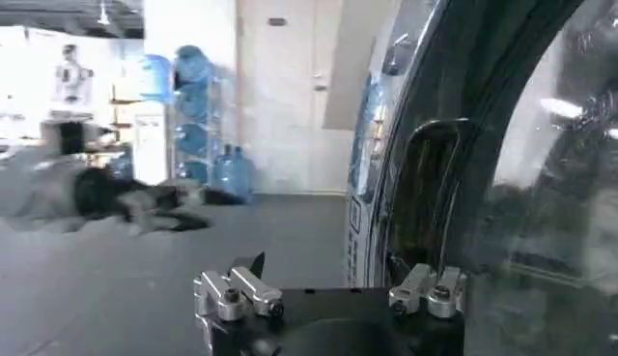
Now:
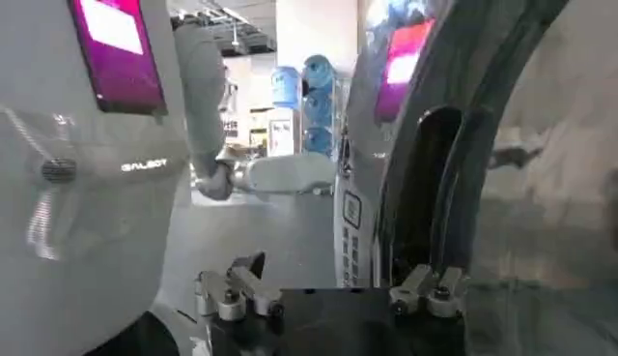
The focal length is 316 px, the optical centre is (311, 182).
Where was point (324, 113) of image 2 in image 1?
[200, 110]
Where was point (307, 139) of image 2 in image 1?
[180, 138]
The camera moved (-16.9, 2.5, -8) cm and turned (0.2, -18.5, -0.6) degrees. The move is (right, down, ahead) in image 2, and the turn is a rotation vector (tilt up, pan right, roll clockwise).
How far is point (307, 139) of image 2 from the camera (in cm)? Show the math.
Match in image 1: (180, 138)
Lens distortion: small
With the camera's turn undone = (180, 138) rotated by (-0.2, 18.5, 0.6) degrees = (289, 142)
Parallax in x = 289 − 307 = -18 px
Pixels from centre = 289 − 311 = -22 px
Depth = (focal length × move right − pixels from centre × move ahead) ÷ parallax = (316 × (-16.9) − (-22) × (-8)) ÷ (-18) = (-5340.4 − 176) ÷ (-18) = -5516.4 ÷ (-18) = 306.5 cm
